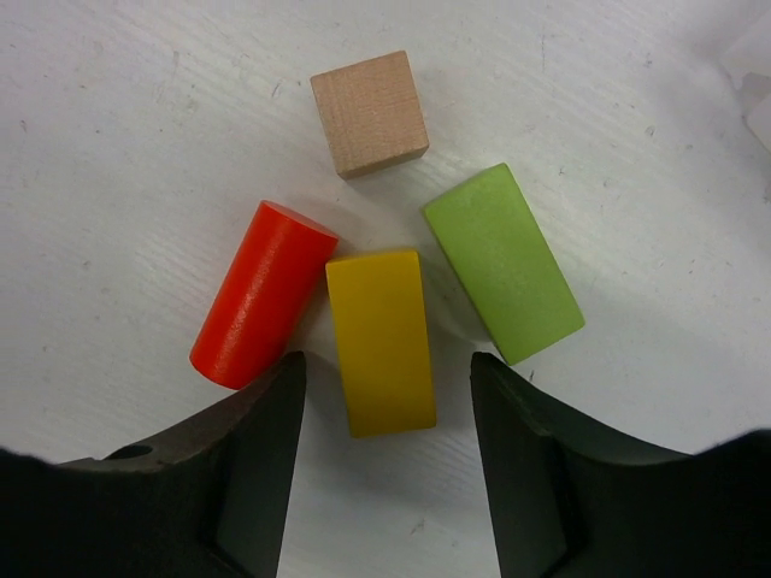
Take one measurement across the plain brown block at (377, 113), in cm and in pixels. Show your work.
Physical size ≈ 2.4 cm
Edges: (324, 129), (418, 102)
Size in the image = √((418 - 324)² + (129 - 102)²) = 98 px
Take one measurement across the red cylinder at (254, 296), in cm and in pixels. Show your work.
Physical size ≈ 2.3 cm
Edges: (223, 281), (299, 318)
Size in the image = √((299 - 223)² + (318 - 281)²) = 85 px
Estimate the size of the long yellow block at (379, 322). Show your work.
Physical size ≈ 4.9 cm
Edges: (371, 254), (394, 432)
Size in the image = √((394 - 371)² + (432 - 254)²) = 179 px
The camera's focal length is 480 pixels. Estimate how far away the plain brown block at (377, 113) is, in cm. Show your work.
Depth = focal length × physical size / size in the image = 480 × 2.4 / 98 = 11.8 cm
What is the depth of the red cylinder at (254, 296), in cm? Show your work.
Depth = focal length × physical size / size in the image = 480 × 2.3 / 85 = 13.0 cm
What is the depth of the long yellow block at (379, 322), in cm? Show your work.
Depth = focal length × physical size / size in the image = 480 × 4.9 / 179 = 13.1 cm
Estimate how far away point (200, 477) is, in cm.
6.7
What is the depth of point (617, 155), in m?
0.141
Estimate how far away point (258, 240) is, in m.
0.122
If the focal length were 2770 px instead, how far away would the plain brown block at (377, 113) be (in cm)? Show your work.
Depth = focal length × physical size / size in the image = 2770 × 2.4 / 98 = 67.8 cm
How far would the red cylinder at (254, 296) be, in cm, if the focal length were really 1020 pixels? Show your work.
Depth = focal length × physical size / size in the image = 1020 × 2.3 / 85 = 27.6 cm
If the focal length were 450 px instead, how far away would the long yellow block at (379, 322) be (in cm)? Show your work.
Depth = focal length × physical size / size in the image = 450 × 4.9 / 179 = 12.3 cm
